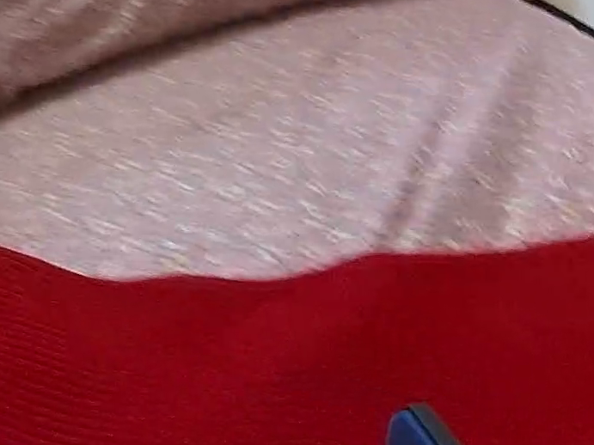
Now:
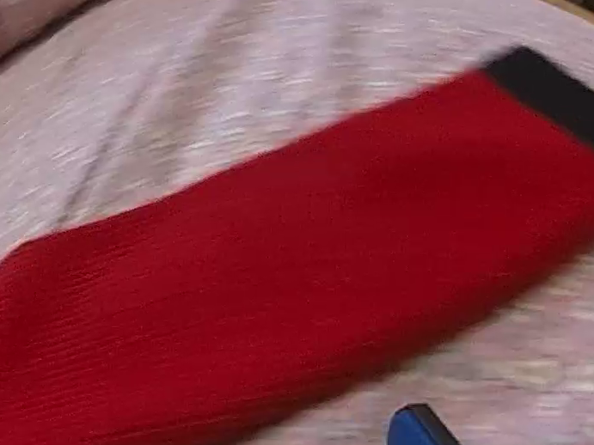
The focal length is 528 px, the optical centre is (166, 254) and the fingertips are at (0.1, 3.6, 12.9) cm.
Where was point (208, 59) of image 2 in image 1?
[509, 114]
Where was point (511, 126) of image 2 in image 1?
out of view
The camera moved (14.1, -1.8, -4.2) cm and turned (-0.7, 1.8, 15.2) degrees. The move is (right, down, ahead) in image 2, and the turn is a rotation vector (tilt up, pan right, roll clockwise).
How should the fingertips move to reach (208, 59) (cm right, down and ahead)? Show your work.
In image 1: (509, 114)
Lens distortion: too large to triangulate
Depth ≈ 31.2 cm
Right of the camera ≈ 2.6 cm
Down from the camera ≈ -12.1 cm
From the fingertips = (right, down, depth) - fingertips = (2.6, -12.1, 31.2) - (0.1, 3.6, 12.9) = (2.5, -15.7, 18.3) cm
Between the fingers? no
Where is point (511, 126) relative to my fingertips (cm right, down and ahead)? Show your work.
In image 1: out of view, so can't triangulate
Depth ≈ 17.8 cm
Right of the camera ≈ 14.2 cm
Down from the camera ≈ -5.3 cm
From the fingertips = (right, down, depth) - fingertips = (14.2, -5.3, 17.8) - (0.1, 3.6, 12.9) = (14.1, -8.9, 4.9) cm
Between the fingers? no
